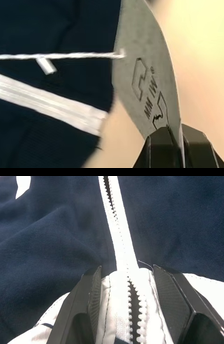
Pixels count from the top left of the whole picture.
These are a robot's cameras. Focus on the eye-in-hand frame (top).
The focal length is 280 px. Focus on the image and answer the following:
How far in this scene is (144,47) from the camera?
0.346 feet

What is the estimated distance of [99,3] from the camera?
0.181m

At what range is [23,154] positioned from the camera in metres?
0.168

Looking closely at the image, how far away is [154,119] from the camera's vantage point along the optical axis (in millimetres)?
112

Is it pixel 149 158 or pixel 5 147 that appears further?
pixel 5 147

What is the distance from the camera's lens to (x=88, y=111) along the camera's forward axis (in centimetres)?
16.8

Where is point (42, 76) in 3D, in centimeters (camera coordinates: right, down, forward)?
(-4.2, -0.4, 17.8)

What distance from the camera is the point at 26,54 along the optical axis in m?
0.186

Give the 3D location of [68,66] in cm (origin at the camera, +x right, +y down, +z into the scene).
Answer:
(-2.6, -1.0, 17.6)

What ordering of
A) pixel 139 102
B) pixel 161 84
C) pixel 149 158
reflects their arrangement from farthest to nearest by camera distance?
pixel 139 102 → pixel 161 84 → pixel 149 158

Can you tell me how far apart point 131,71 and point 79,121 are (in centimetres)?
5.9

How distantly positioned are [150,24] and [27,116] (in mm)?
109

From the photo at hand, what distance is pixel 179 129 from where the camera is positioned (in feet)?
0.268

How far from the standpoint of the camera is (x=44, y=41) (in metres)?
0.184

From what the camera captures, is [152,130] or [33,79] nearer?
[152,130]

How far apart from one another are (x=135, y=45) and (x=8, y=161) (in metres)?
0.109

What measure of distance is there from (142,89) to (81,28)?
79mm

